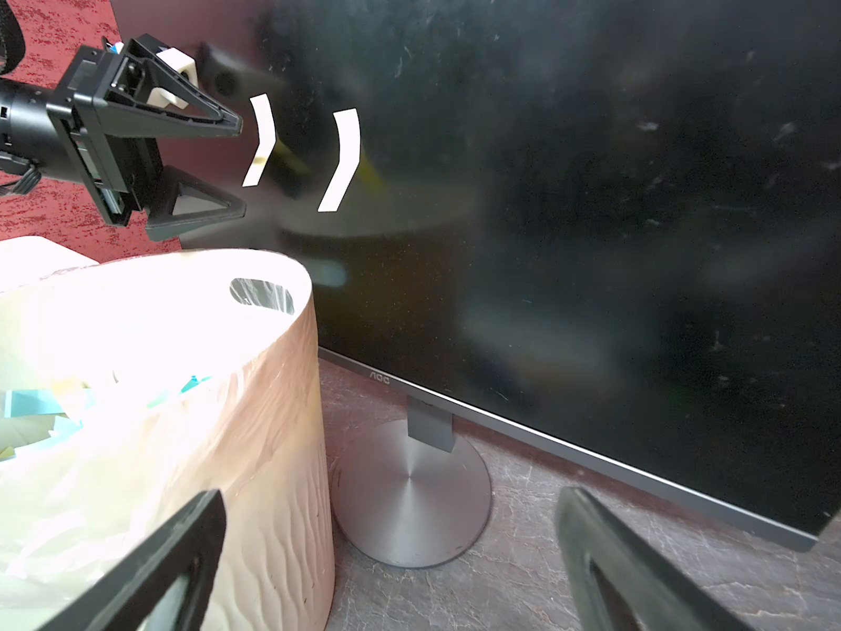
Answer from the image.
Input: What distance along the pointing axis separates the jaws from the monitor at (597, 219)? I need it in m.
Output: Approximately 0.142 m
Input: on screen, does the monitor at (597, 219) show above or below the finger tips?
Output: Above
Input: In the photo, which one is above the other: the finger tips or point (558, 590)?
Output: The finger tips
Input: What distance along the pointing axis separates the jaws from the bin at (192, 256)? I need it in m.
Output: Approximately 0.267 m
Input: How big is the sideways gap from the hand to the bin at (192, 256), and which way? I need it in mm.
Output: Left by 191 mm
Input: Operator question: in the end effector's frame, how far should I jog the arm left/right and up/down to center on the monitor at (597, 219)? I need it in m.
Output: Right by 0.120 m, up by 0.040 m
